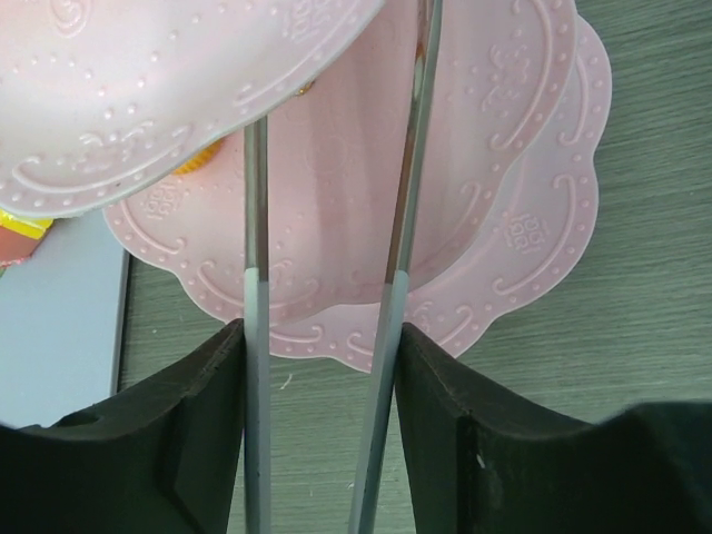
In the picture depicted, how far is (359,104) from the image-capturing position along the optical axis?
183 millimetres

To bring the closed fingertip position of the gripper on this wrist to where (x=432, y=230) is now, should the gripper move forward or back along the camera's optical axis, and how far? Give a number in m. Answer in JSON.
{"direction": "forward", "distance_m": 0.019}

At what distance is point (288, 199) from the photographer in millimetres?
190

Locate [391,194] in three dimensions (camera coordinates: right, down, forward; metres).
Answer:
(0.012, -0.026, 0.175)

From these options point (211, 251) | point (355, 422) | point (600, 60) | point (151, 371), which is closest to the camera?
point (211, 251)

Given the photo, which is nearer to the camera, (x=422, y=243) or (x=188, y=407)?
(x=188, y=407)

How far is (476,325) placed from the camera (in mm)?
257

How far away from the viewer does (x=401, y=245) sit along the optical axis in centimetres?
14.5

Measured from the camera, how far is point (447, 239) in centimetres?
16.6

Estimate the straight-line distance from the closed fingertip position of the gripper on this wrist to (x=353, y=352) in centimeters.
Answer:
12.7

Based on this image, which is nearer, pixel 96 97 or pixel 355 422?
pixel 96 97

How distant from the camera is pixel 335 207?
0.183 m

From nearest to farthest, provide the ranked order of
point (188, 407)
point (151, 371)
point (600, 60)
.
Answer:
point (188, 407) < point (600, 60) < point (151, 371)

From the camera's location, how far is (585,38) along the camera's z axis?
0.253 metres

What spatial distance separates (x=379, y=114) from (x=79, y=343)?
11.04 inches

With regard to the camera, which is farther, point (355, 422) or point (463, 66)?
point (355, 422)

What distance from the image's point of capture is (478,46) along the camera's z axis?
0.169 metres

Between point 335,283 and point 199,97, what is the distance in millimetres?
104

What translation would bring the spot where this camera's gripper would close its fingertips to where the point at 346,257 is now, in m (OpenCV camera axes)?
(0.007, -0.023, 0.030)

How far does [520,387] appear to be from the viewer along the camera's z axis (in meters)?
0.267

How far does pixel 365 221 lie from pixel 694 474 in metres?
0.150

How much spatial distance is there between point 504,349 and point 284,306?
0.144 meters

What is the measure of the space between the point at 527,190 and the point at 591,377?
105 millimetres

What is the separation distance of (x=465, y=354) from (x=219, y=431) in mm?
197

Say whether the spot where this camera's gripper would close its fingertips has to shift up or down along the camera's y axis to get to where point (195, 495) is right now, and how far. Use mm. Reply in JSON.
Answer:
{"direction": "down", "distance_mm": 21}

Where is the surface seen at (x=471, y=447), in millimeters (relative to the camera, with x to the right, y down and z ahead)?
(16, 25, 66)

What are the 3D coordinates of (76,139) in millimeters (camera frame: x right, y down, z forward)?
(-54, -25, 90)
